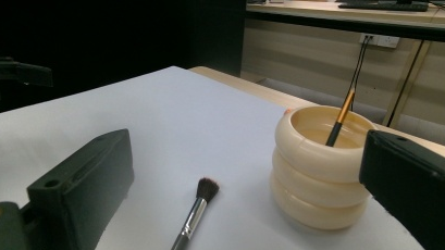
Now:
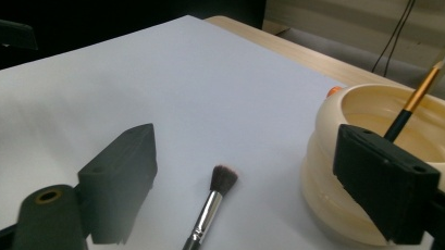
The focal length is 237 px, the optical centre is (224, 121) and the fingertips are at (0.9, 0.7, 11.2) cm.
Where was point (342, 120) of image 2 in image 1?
[296, 133]
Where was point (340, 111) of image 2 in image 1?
[292, 127]
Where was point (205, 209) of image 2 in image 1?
[192, 212]
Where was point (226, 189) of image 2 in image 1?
[210, 197]
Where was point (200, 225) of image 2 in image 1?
[188, 224]
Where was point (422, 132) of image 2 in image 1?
[353, 139]
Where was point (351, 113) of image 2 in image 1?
[304, 130]
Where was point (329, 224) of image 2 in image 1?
[293, 216]
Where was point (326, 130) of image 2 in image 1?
[284, 141]
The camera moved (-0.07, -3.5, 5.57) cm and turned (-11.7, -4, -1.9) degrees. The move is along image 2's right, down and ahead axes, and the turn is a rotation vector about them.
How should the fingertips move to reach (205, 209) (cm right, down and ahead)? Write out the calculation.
Same point in image 1: (192, 212)
Lens distortion: small
With the camera's turn undone = (192, 212) rotated by (11.7, 4, 1.9) degrees = (208, 159)
Disparity in y = 159 - 209 = -50 px
Pixels from centre = 159 - 121 = 38 px
Depth = (focal length * move down - pixels from centre * move ahead) / disparity = (237 * (-3.5) - 38 * 5.57) / (-50) = (-829.5 - 211.66) / (-50) = -1041.16 / (-50) = 20.8 cm
Right of the camera = (x - centre x) * depth / focal length = (205 - 224) * 20.8 / 237 = -1.7 cm
Down from the camera = (y - centre y) * depth / focal length = (209 - 121) * 20.8 / 237 = 7.7 cm
From the fingertips = (right, down, depth) - fingertips = (-1.7, 7.7, 20.8) - (0.9, 0.7, 11.2) = (-2.6, 7.0, 9.6) cm
Between the fingers? no
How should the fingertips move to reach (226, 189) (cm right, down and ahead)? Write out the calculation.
Same point in image 1: (210, 197)
Lens distortion: small
With the camera's turn undone = (210, 197) rotated by (11.7, 4, 1.9) degrees = (225, 146)
Disparity in y = 146 - 189 = -43 px
Pixels from centre = 146 - 121 = 25 px
Depth = (focal length * move down - pixels from centre * move ahead) / disparity = (237 * (-3.5) - 25 * 5.57) / (-43) = (-829.5 - 139.25) / (-43) = -968.75 / (-43) = 22.5 cm
Right of the camera = (x - centre x) * depth / focal length = (226 - 224) * 22.5 / 237 = 0.2 cm
Down from the camera = (y - centre y) * depth / focal length = (189 - 121) * 22.5 / 237 = 6.5 cm
From the fingertips = (right, down, depth) - fingertips = (0.2, 6.5, 22.5) - (0.9, 0.7, 11.2) = (-0.7, 5.8, 11.3) cm
Between the fingers? no
